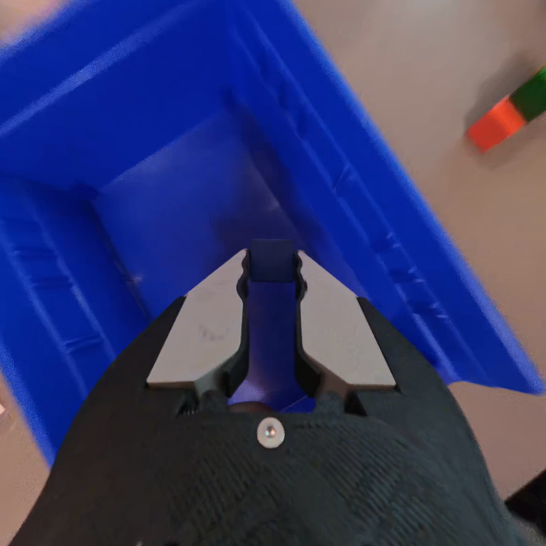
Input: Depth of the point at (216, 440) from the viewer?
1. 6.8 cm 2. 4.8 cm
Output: 2
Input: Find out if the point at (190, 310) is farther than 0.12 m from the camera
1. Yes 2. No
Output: 2
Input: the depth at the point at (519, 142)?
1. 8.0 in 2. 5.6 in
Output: 1
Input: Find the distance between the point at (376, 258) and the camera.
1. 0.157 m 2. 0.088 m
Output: 1
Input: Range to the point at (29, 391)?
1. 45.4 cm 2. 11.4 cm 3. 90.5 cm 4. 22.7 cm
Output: 2
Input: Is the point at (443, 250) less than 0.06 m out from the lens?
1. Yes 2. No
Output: 2
